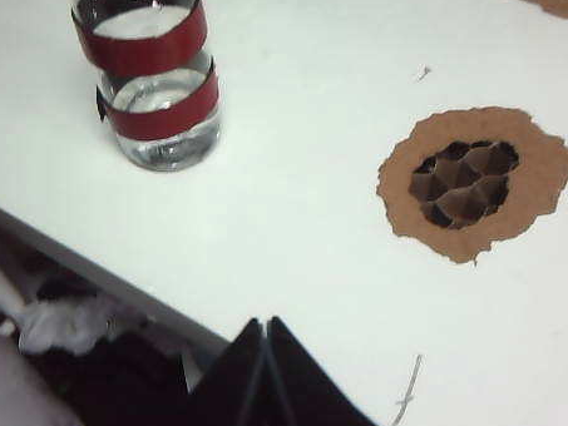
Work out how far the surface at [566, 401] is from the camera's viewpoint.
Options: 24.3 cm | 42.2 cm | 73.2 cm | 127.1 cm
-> 24.3 cm
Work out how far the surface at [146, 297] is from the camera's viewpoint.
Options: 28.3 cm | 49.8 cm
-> 28.3 cm
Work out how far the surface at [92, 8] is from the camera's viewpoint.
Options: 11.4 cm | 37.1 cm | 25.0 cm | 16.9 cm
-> 25.0 cm
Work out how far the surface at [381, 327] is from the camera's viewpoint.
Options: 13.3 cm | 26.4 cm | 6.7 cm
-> 26.4 cm
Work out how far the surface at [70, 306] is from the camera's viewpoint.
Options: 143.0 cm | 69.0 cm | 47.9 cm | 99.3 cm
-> 99.3 cm
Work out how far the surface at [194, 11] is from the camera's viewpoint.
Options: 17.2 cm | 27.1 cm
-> 27.1 cm
